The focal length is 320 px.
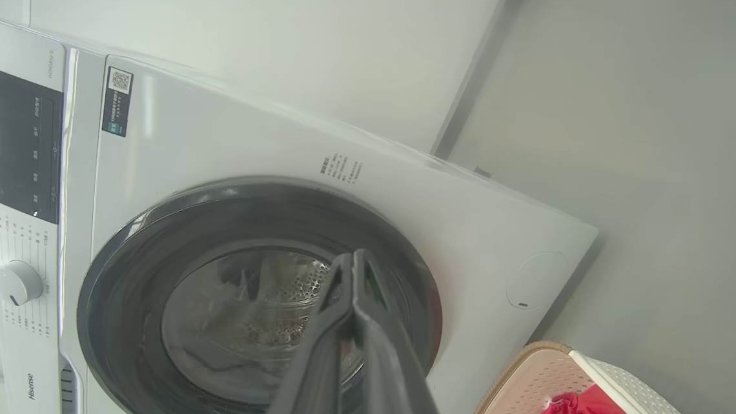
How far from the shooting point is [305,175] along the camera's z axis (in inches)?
15.08

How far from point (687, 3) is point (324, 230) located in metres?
0.565

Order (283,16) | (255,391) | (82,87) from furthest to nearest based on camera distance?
1. (283,16)
2. (255,391)
3. (82,87)

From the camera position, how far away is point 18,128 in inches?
13.77

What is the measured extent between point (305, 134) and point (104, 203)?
24.9 centimetres

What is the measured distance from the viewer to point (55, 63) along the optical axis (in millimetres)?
325

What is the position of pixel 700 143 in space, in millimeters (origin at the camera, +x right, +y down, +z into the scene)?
(422, -80, 412)

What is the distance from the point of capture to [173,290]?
38.0 cm

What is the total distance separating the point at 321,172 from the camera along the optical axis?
1.267 feet

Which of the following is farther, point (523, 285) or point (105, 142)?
point (523, 285)

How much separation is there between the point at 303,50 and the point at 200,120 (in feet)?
2.128

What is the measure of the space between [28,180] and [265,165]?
309 millimetres

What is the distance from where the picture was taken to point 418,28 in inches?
36.88

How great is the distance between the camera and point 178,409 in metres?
0.417

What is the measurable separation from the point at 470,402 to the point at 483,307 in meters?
0.232

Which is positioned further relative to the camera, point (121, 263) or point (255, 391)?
point (255, 391)

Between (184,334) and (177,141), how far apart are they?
26.7 centimetres

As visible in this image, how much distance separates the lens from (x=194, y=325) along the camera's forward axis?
42.4 centimetres

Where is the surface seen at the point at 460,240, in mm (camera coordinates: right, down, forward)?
(133, 49, 461)

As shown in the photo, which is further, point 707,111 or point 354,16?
point 354,16

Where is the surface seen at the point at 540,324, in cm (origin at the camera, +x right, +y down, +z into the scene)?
(30.8, 20.9, 56.3)

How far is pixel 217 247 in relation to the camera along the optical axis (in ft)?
1.163

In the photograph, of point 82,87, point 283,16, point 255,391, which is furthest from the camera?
point 283,16
